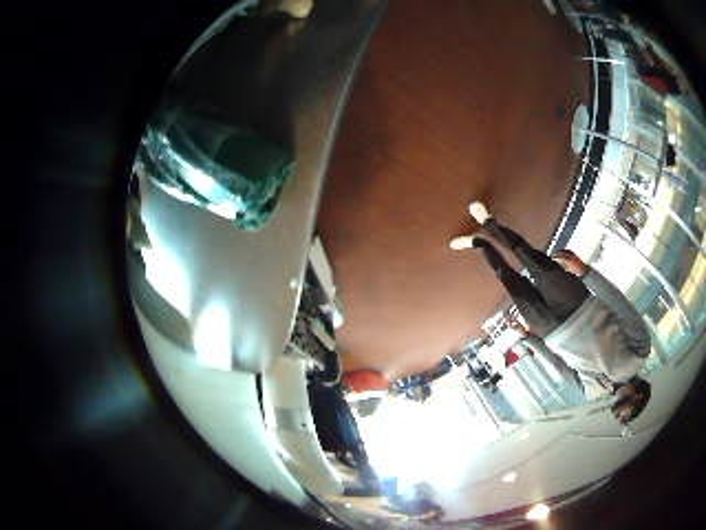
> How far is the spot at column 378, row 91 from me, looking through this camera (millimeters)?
534
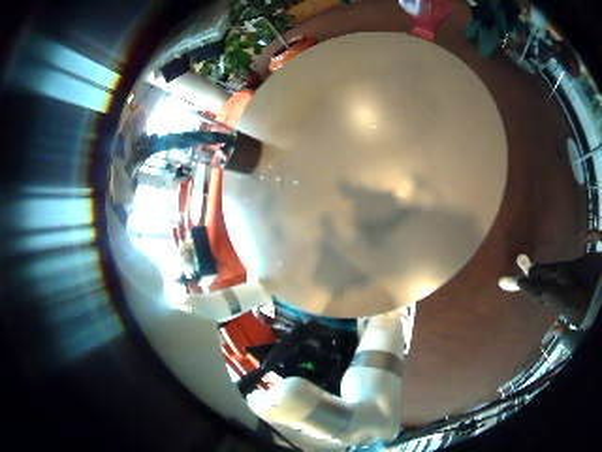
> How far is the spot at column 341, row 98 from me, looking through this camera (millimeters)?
291
